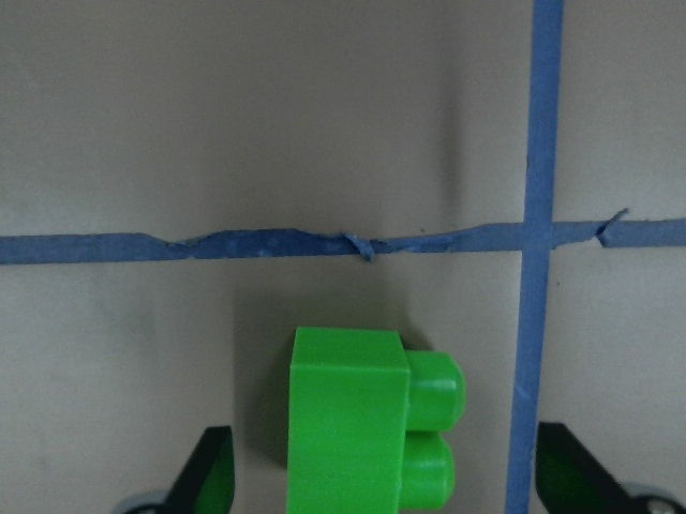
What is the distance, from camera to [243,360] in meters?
0.19

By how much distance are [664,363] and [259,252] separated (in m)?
0.16

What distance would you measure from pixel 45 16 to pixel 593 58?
176 mm

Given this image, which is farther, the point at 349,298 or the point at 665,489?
the point at 665,489

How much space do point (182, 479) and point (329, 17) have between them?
5.44 inches

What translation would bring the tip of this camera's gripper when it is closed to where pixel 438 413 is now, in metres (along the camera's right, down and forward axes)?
(0.019, -0.006, 0.004)

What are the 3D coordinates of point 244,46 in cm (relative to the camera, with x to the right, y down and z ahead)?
(-3.2, -6.7, 15.9)

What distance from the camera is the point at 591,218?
0.18 meters

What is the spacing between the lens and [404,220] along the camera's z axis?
0.17m

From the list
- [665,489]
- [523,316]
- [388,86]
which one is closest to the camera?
[388,86]

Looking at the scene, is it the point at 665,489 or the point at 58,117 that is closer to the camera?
the point at 58,117

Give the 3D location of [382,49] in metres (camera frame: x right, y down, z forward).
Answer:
(0.012, -0.067, 0.160)

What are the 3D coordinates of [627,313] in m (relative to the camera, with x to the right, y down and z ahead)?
(0.105, 0.021, 0.185)

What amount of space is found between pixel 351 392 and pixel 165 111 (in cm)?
10.9

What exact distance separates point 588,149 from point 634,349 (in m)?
0.08

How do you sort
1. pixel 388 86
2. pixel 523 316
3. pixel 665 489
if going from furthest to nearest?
pixel 665 489, pixel 523 316, pixel 388 86

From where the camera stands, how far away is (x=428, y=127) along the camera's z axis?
6.57 inches

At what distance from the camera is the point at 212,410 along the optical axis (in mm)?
191

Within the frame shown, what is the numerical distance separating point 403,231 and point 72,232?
115 millimetres

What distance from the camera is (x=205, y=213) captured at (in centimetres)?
17.2

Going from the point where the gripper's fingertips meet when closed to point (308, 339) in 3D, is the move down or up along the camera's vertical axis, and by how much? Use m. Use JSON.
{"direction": "up", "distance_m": 0.029}

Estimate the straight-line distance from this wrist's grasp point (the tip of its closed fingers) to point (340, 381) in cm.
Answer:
2.5

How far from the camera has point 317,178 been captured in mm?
170

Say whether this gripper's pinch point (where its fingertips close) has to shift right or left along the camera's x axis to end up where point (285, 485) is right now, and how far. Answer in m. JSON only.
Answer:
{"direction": "left", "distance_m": 0.036}

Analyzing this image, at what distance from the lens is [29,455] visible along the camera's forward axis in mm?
194

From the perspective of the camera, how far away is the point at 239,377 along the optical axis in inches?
7.40
